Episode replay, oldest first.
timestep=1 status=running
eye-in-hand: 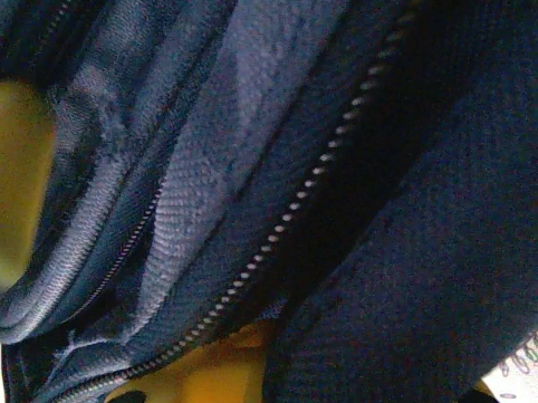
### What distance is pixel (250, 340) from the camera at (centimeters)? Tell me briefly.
Around 8.1 cm.

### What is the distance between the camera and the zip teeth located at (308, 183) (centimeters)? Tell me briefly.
That's 6.6 cm.

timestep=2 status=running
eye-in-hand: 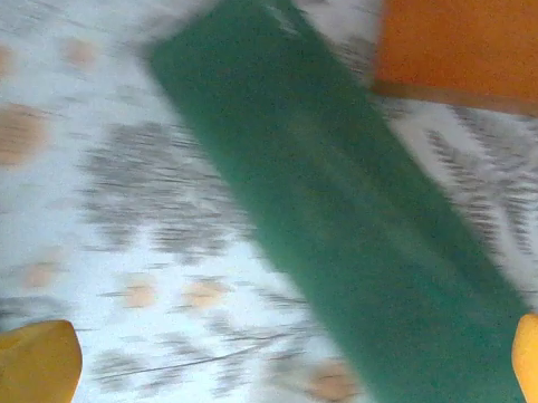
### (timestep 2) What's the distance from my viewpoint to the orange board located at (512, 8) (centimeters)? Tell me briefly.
About 17.6 cm.

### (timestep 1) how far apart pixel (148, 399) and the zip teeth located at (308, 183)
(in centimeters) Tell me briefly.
It's about 3.8 cm.

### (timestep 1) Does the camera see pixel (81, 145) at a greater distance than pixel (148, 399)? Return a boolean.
true

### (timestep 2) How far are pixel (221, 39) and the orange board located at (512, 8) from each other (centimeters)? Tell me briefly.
Roughly 12.5 cm.

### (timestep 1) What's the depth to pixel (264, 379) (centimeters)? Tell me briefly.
Estimated at 6.7 cm.

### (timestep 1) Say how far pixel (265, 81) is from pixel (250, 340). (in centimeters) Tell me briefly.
Around 4.7 cm.

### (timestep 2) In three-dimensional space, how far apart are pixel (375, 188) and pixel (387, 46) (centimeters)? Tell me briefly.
Best guess: 6.2 cm.

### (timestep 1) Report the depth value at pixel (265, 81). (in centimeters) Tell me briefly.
The camera is 6.1 cm from pixel (265, 81).

